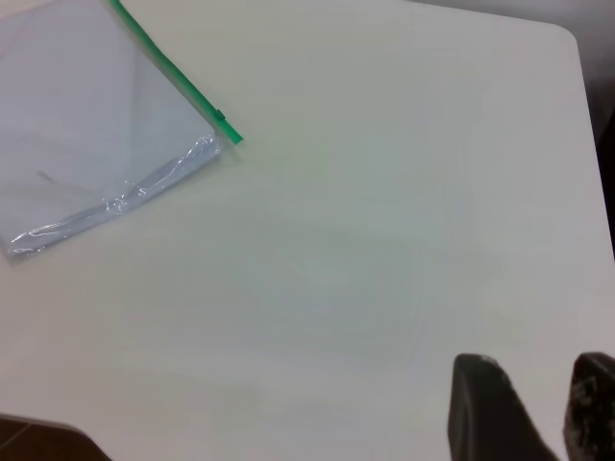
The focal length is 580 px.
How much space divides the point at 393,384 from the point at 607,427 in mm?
358

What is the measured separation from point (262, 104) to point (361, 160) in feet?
0.39

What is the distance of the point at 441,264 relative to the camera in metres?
0.52

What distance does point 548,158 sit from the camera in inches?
23.46

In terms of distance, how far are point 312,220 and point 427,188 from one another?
0.388ft

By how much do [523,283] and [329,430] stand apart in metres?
0.22

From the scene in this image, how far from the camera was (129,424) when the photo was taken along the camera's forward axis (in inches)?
16.93

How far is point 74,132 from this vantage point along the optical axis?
0.56 m

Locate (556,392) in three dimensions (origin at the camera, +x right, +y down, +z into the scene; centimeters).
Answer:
(20.4, 12.7, 47.4)

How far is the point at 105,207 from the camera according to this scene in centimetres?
52.1

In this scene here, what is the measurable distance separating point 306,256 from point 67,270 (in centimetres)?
19.9

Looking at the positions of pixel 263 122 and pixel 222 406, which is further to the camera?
pixel 263 122

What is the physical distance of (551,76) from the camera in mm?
657

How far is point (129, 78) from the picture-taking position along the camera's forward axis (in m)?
0.60

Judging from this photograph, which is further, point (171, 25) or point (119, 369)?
point (171, 25)

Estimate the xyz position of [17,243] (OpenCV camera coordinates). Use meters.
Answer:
(-0.239, 0.007, 0.497)

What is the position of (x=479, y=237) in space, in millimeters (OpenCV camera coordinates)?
(164, 3, 540)

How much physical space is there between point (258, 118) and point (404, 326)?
0.827 ft

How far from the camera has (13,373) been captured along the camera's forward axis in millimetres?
442

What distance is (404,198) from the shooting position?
55.4 centimetres

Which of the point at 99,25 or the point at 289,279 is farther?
the point at 99,25
